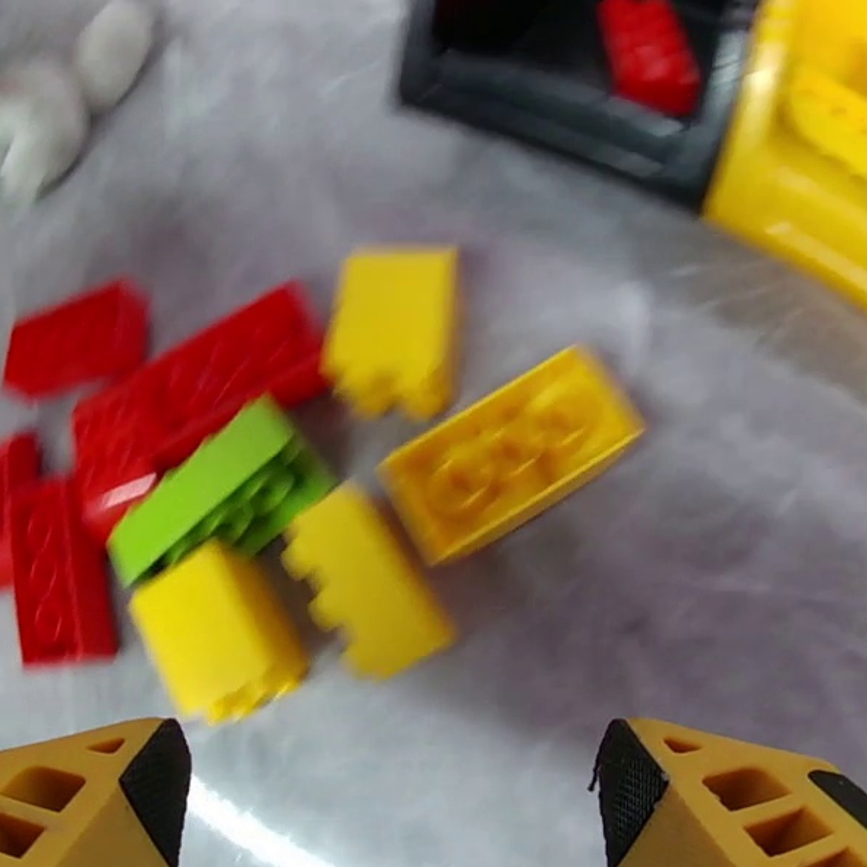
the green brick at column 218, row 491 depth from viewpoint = 0.168 m
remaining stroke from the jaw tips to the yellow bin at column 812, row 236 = 0.099 m
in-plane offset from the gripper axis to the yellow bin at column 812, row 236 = Right by 0.126 m, then up by 0.076 m
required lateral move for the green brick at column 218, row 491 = Left
